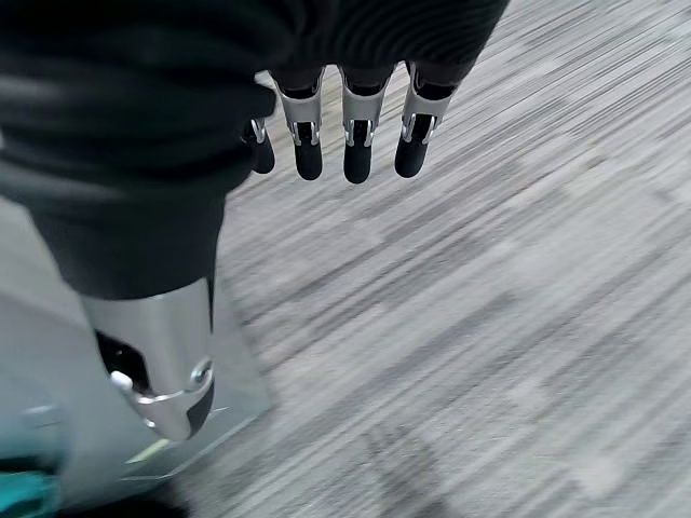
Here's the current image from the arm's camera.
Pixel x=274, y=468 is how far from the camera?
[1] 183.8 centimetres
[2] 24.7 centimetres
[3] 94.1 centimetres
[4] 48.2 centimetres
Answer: [4] 48.2 centimetres
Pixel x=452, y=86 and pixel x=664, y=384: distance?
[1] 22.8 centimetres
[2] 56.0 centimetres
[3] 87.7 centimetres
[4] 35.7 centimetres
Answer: [2] 56.0 centimetres
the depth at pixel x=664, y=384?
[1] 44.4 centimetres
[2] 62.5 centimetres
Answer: [1] 44.4 centimetres
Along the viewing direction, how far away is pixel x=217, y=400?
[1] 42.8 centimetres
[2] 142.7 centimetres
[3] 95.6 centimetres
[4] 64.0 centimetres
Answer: [1] 42.8 centimetres
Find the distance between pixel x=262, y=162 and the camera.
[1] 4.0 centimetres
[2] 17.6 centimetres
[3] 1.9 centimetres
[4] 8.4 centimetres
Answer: [2] 17.6 centimetres
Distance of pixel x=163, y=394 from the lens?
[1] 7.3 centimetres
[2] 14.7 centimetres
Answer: [1] 7.3 centimetres
